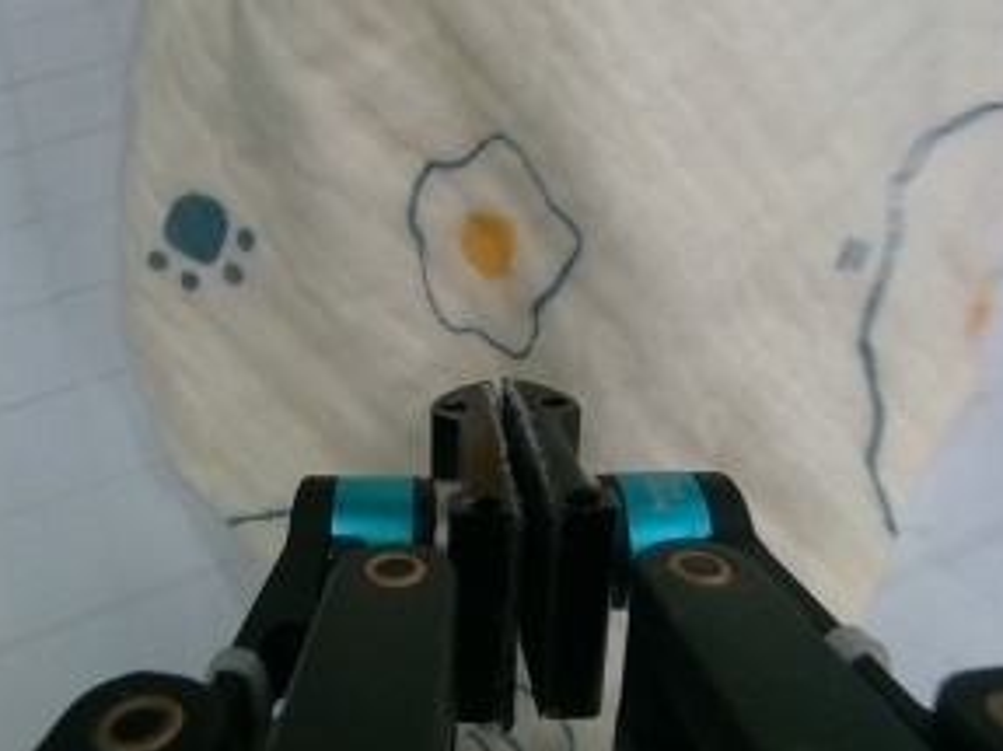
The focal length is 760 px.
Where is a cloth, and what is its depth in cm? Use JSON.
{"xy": [749, 288], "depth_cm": 12.1}
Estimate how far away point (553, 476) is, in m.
0.081
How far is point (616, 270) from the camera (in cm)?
12.1
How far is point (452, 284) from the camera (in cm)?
12.5
